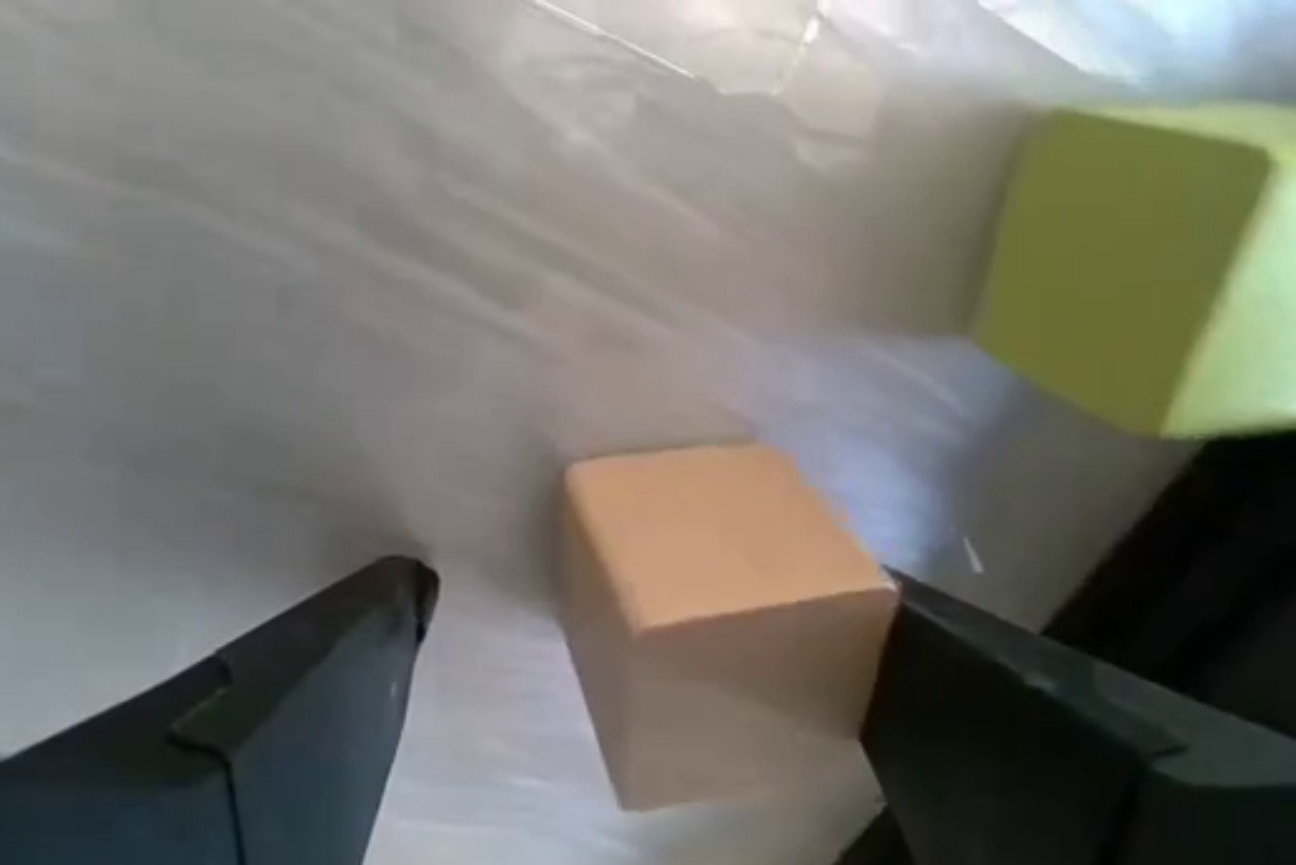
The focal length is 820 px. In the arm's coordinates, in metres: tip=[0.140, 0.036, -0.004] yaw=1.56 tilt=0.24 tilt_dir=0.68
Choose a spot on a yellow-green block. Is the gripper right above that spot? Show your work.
Yellow-green block: pixel (1159, 264)
Spot straight below the gripper: (633, 592)
Gap right in the image ≈ 0.047 m
Gap up in the image ≈ 0.048 m
Image right, in the arm's axes = (cos(yaw), sin(yaw)) = (cos(1.56), sin(1.56)) = (0.011, 1.000)
Image up, in the arm's axes = (-sin(yaw), cos(yaw)) = (-1.000, 0.011)
Move = gap right * image right + gap up * image up = 0.047 * (0.011, 1.000) + 0.048 * (-1.000, 0.011) = (-0.047, 0.048) m
New position = tip + move = (0.140, 0.036) + (-0.047, 0.048) = (0.093, 0.084) m
Length of the move = sqrt((-0.047)^2 + 0.048^2) = 0.067 m
Lined up (within 0.02 m)? 0.067 >= 0.02, so no
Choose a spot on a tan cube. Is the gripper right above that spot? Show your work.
Tan cube: pixel (720, 615)
Spot straight below the gripper: (633, 592)
Gap right in the image ≈ 0.002 m
Gap up in the image ≈ 0.017 m (measured parallel to the ground, though from here the point appears below the landing spot)
Image right, in the arm's axes = (cos(yaw), sin(yaw)) = (cos(1.56), sin(1.56)) = (0.011, 1.000)
Image up, in the arm's axes = (-sin(yaw), cos(yaw)) = (-1.000, 0.011)
Move = gap right * image right + gap up * image up = 0.002 * (0.011, 1.000) + 0.017 * (-1.000, 0.011) = (-0.017, 0.002) m
New position = tip + move = (0.140, 0.036) + (-0.017, 0.002) = (0.123, 0.038) m
Length of the move = sqrt((-0.017)^2 + 0.002^2) = 0.017 m
Lined up (within 0.02 m)? 0.017 < 0.02, so yes
